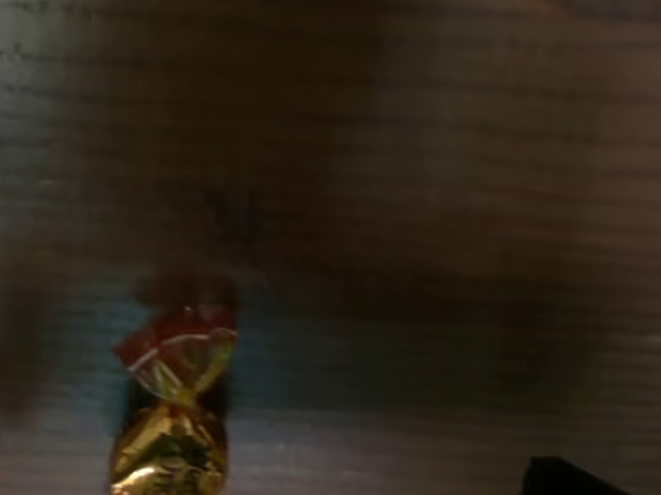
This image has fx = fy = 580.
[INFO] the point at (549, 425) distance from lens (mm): 123
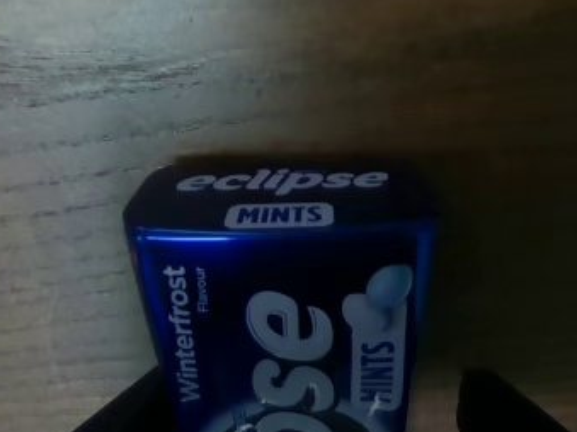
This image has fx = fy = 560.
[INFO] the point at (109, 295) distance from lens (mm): 98
